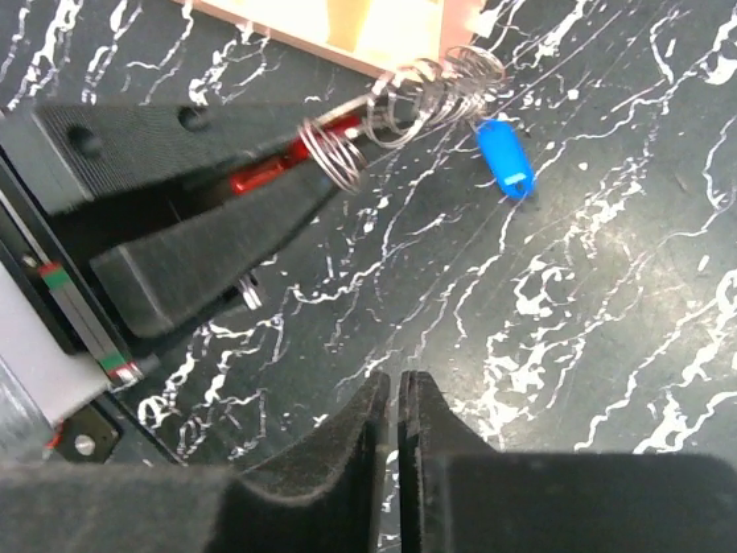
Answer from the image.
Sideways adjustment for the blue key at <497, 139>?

Right by 2.4 inches

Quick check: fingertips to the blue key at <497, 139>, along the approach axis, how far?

Around 9.1 inches

